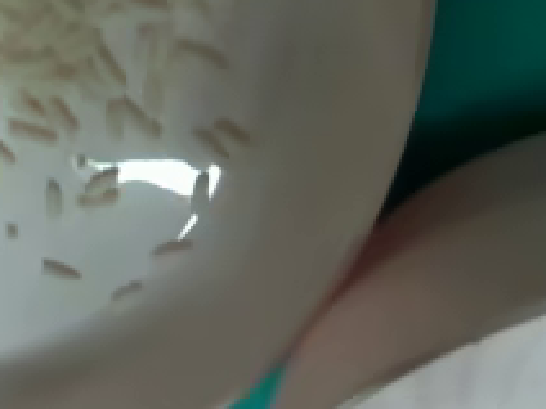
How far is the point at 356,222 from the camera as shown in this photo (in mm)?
102

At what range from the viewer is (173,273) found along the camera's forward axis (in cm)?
12.9

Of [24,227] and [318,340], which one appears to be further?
[24,227]

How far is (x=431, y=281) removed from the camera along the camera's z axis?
0.292 feet

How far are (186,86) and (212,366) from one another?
0.041 meters

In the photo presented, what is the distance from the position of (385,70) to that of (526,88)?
26 millimetres

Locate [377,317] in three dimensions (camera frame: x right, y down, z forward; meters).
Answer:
(0.011, 0.012, 0.091)

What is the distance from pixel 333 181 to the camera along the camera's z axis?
107mm

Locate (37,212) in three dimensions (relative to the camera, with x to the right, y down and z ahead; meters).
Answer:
(-0.036, 0.001, 0.125)

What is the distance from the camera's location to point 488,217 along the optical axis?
0.310 feet

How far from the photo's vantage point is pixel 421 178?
0.401ft

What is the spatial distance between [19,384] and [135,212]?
0.042 meters

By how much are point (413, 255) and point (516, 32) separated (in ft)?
0.115

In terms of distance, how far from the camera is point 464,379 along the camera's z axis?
0.137 meters

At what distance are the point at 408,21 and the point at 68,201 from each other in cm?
5.7

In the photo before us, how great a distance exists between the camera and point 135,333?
134 millimetres

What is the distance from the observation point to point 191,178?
120 mm

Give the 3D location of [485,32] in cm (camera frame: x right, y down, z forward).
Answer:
(2.8, -2.3, 11.1)

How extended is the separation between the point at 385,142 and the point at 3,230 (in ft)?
0.206
